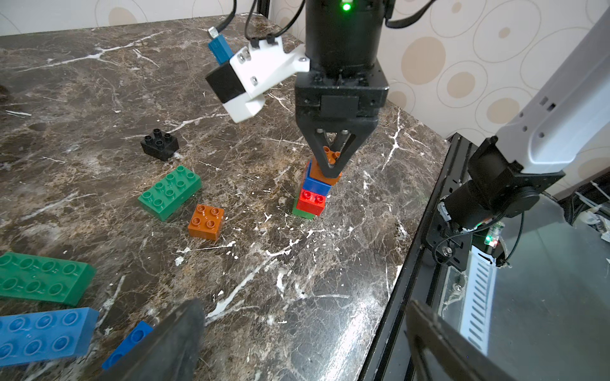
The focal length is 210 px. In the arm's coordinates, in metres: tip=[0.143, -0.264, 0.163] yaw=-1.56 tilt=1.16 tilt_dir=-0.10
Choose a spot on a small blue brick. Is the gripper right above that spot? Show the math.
Small blue brick: at (127, 342)
Going straight down, the gripper lands at: (261, 345)
Offset right in the image ≈ -0.106 m
Offset up in the image ≈ -0.004 m
Image right, in the arm's axes = (cos(yaw), sin(yaw)) = (cos(-1.56), sin(-1.56)) = (0.011, -1.000)
Image up, in the arm's axes = (-sin(yaw), cos(yaw)) = (1.000, 0.011)
Move = offset right * image right + offset up * image up = -0.106 * (0.011, -1.000) + (-0.004) * (1.000, 0.011) = (-0.005, 0.106) m
Goal = tip + move = (0.143, -0.264) + (-0.005, 0.106) = (0.138, -0.158) m
Length of the move = sqrt((-0.005)^2 + 0.106^2) = 0.106 m
Lined up (within 0.02 m)? 0.106 >= 0.02, so no
